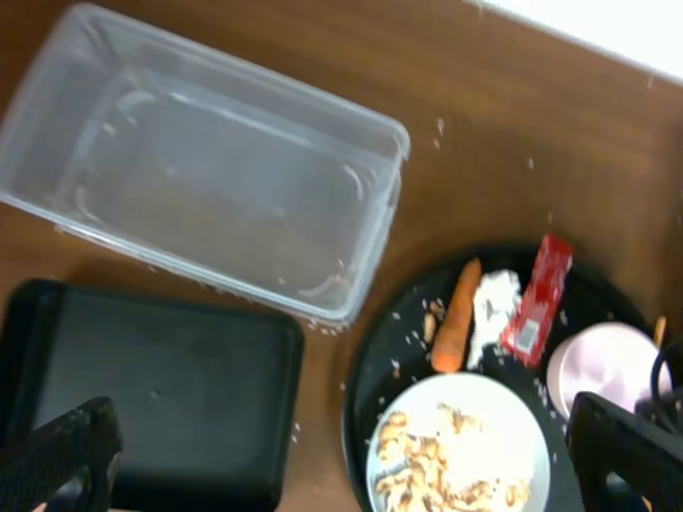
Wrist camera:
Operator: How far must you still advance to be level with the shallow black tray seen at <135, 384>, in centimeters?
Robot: 27.2 centimeters
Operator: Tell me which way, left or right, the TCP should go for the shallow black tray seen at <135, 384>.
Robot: left
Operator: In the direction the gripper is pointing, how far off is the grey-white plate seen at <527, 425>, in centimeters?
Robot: 27.8 centimeters
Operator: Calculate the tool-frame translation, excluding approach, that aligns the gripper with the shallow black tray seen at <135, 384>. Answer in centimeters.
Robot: left 20.5 centimeters; down 23.3 centimeters
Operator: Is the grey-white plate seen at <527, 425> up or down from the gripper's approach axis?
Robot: down
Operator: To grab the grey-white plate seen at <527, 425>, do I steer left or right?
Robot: right
